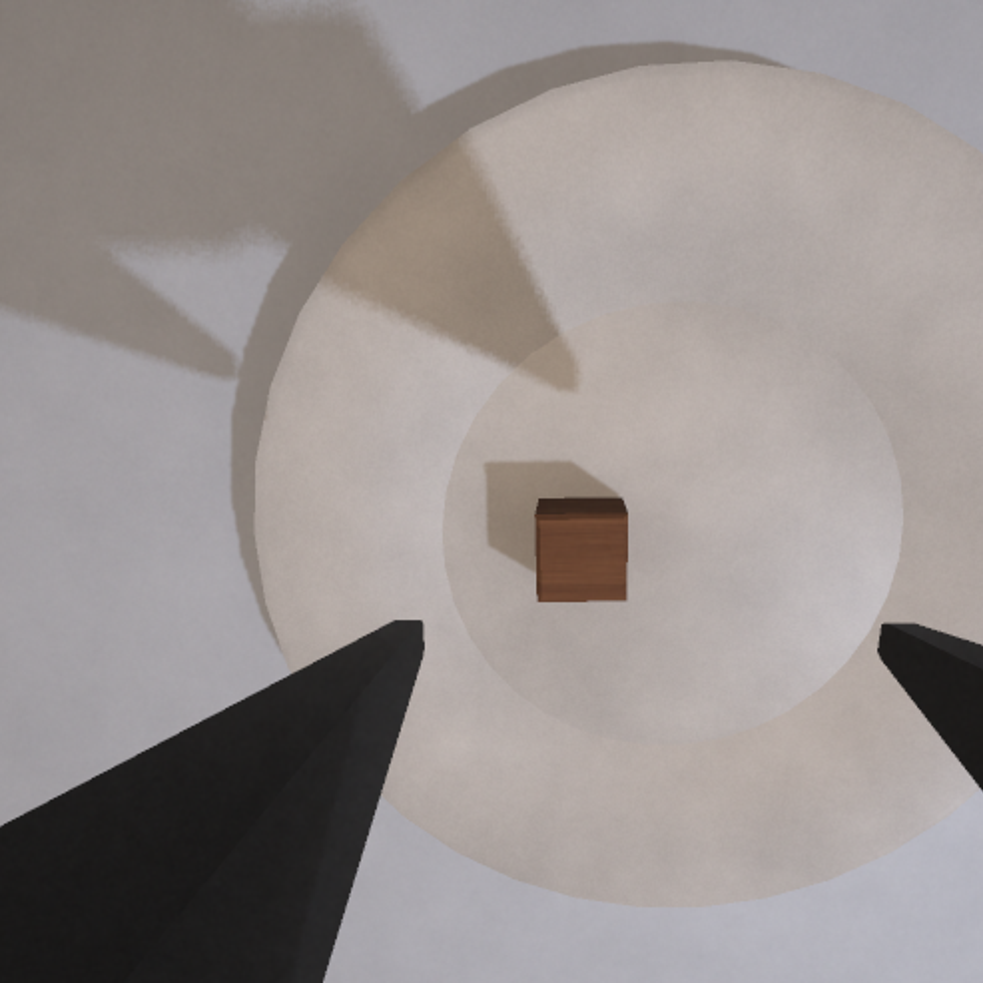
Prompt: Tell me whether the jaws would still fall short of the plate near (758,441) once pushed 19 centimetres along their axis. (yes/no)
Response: No

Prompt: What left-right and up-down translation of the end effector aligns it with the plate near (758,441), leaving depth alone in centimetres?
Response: 4.3 to the right, 2.4 up

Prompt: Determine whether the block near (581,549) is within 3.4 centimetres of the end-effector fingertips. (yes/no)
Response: No

